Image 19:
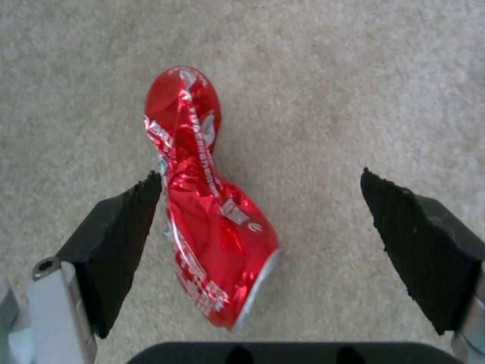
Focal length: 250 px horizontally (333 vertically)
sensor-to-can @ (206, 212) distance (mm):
151
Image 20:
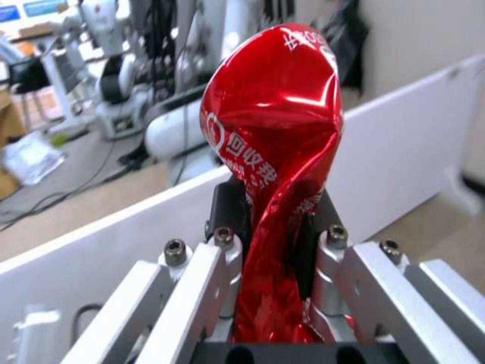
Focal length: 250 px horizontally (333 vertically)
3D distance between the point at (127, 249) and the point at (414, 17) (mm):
1280
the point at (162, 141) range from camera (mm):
1050
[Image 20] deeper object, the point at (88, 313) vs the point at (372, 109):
point at (372, 109)
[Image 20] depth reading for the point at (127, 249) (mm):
541
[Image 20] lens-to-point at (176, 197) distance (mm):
550
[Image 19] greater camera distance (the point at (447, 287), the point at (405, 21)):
point at (405, 21)
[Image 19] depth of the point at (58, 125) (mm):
209
